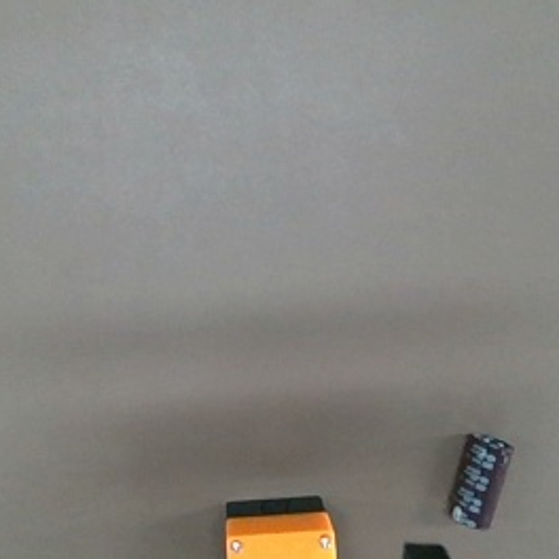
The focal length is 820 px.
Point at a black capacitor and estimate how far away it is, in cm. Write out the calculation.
Pixel: (483, 462)
Endpoints: (464, 526), (492, 437)
Size in the image = √((492 - 464)² + (526 - 437)²) = 93 px
True size ≈ 6.7 cm
Distance = focal length × true size / size in the image = 820 × 6.7 / 93 = 59.1 cm
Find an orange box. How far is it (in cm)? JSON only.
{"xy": [282, 553], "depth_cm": 54.2}
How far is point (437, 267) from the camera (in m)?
0.585
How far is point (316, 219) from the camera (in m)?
0.581
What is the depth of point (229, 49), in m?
0.569
